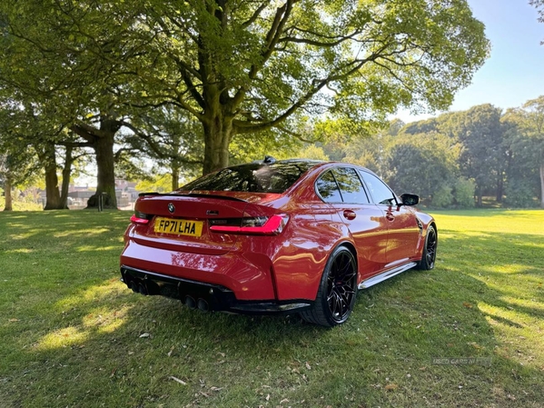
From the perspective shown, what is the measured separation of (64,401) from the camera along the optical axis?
203 cm

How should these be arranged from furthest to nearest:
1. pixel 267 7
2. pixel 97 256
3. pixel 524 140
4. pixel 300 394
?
pixel 524 140 > pixel 267 7 > pixel 97 256 > pixel 300 394

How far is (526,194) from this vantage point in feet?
156

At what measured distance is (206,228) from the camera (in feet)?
8.23

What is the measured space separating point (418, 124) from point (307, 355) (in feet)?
219

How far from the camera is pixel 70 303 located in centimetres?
349

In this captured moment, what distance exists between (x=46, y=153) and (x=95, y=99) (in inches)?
338

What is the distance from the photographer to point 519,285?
4.36m

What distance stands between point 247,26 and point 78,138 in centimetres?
1194

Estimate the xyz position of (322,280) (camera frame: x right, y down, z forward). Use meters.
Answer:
(0.41, 0.62, 2.77)

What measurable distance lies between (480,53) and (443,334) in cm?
1033

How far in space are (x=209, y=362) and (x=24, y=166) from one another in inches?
738

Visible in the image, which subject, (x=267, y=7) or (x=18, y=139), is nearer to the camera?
(x=267, y=7)

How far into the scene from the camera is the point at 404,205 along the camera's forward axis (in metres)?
4.56

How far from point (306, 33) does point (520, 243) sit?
8.09 meters

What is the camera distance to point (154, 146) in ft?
57.2

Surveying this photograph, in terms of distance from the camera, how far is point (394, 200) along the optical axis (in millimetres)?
4459

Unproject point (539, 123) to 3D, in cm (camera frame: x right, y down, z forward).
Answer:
(3810, -1149, 4852)

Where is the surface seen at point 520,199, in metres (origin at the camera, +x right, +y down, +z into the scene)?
(34.84, -0.63, 47.77)

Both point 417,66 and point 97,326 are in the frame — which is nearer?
point 97,326

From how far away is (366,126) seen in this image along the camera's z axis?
11.6 meters

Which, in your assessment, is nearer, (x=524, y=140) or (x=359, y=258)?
(x=359, y=258)

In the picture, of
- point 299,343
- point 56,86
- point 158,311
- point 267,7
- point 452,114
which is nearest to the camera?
point 299,343
